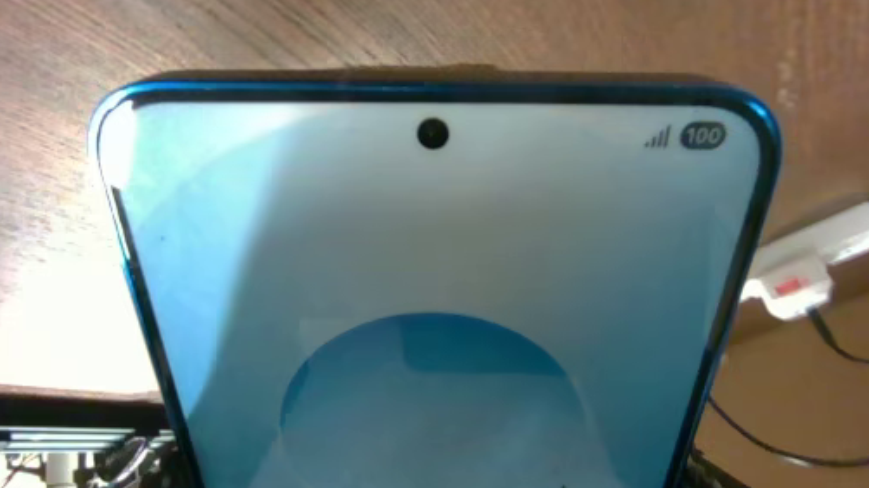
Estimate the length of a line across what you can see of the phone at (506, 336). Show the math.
Actual span ≈ 7.3 cm
Edges: (146, 336), (726, 336)
Span in the image = 726 - 146 = 580 px
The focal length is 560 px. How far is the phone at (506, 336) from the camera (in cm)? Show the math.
Distance from the camera = focal length × actual span / span in the image = 560 × 7.3 / 580 = 7.0 cm
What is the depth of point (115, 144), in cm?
6.0
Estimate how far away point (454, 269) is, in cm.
6.6
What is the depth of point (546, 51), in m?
0.22
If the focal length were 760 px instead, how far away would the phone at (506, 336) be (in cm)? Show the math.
Distance from the camera = focal length × actual span / span in the image = 760 × 7.3 / 580 = 9.6 cm
